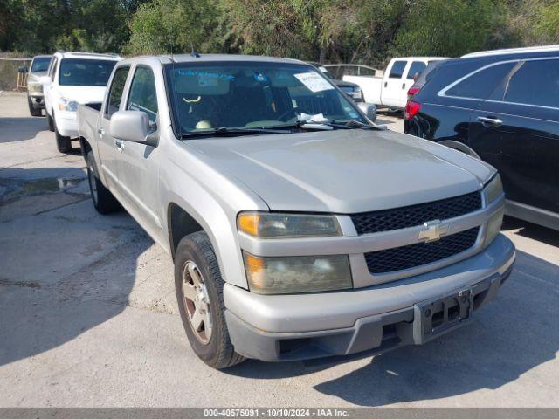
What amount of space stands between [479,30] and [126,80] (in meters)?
21.6

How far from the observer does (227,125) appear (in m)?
3.75

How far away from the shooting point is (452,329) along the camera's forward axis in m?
2.79

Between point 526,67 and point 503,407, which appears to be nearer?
point 503,407

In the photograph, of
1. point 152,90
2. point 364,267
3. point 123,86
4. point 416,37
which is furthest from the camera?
point 416,37

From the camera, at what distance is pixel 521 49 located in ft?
17.6

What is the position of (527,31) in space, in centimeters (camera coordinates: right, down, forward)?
(1143, -818, 2417)

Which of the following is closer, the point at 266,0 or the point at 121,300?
the point at 121,300

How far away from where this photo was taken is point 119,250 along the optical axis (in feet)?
16.9

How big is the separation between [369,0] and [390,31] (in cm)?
209

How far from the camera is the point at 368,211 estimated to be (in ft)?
8.48

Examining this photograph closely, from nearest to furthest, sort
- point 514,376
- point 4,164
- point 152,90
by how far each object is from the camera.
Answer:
point 514,376
point 152,90
point 4,164

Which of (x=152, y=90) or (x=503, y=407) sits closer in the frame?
(x=503, y=407)

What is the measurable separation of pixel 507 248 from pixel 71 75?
9.54 meters

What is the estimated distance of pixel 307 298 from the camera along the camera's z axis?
253cm

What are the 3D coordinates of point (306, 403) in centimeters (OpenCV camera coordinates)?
(15, 107, 290)

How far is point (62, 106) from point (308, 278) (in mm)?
8342

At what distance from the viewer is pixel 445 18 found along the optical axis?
69.2 feet

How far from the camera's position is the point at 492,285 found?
2.94m

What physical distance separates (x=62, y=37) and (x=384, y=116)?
86.8 feet

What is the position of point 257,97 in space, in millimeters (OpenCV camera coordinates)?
(-169, -854, 3996)

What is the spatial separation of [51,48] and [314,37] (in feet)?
69.0

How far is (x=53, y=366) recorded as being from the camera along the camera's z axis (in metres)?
3.28
